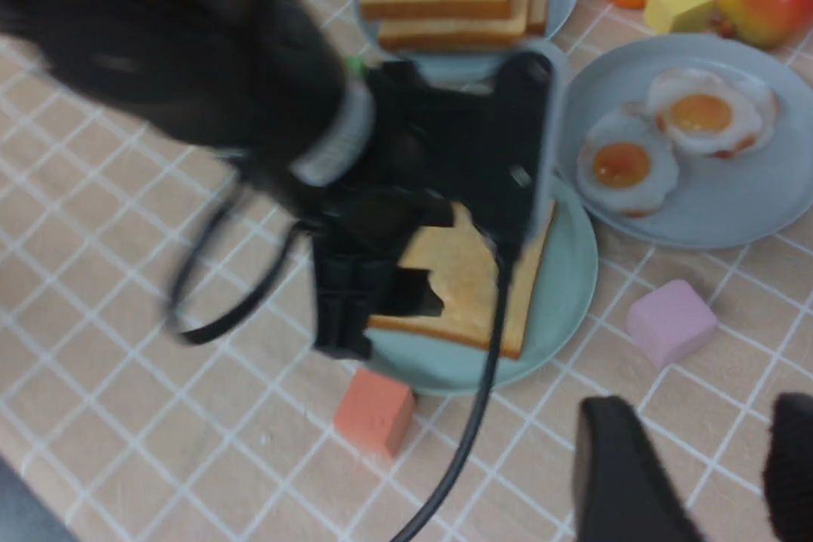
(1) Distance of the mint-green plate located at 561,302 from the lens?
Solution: The mint-green plate located at 561,302 sits about 44.4 cm away.
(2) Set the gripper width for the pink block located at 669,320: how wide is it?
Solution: I'd estimate 4.7 cm.
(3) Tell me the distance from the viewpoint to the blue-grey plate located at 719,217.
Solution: 46.1 cm from the camera.
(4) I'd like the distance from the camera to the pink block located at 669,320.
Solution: 39.8 cm.
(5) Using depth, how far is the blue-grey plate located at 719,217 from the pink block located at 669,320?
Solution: Roughly 10.6 cm.
